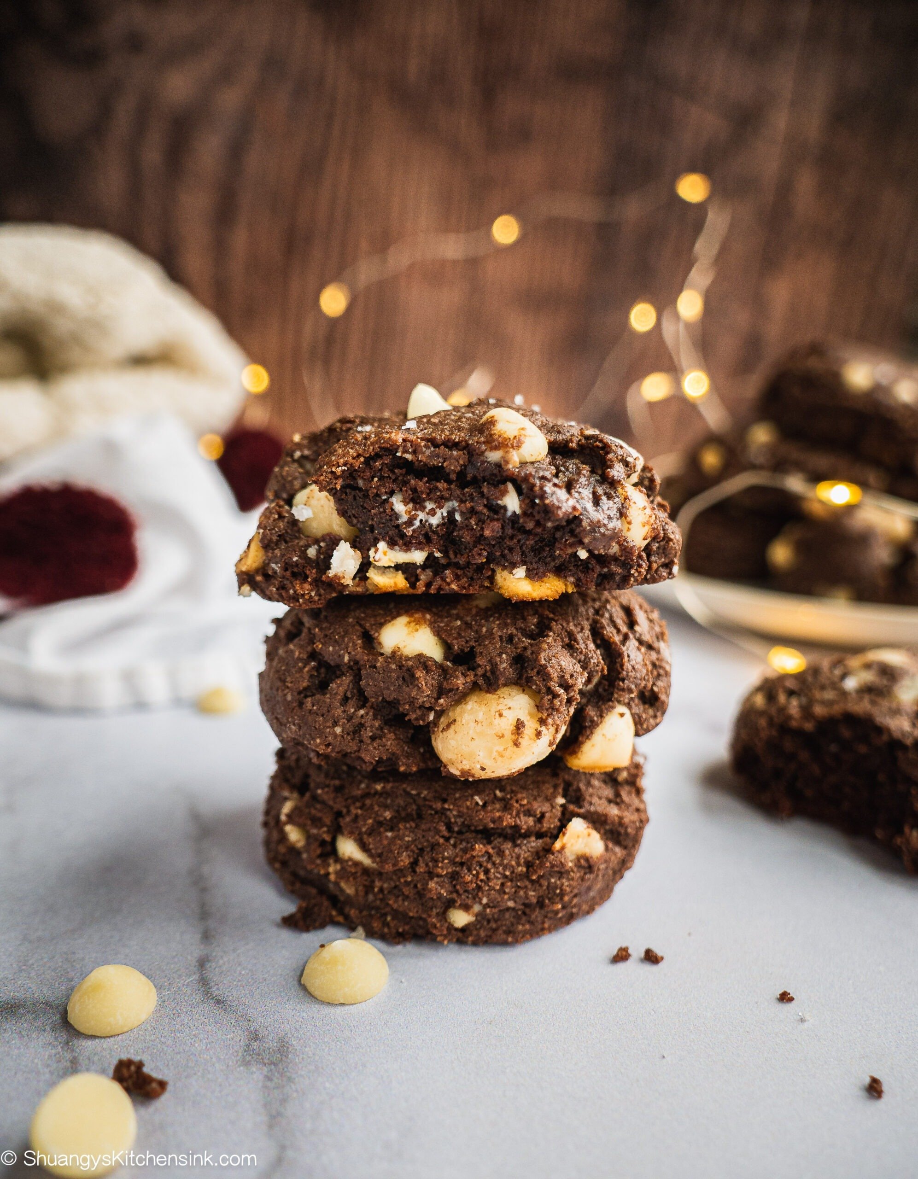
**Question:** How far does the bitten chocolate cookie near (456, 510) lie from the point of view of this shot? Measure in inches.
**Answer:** 7.8

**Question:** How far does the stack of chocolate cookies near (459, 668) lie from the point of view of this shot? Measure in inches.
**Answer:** 8.1

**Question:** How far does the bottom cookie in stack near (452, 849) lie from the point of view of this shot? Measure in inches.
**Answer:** 8.5

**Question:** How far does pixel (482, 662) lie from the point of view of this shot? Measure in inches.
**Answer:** 8.1

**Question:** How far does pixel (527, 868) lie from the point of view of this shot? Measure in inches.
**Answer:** 8.5

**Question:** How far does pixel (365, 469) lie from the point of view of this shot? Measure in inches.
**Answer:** 7.8

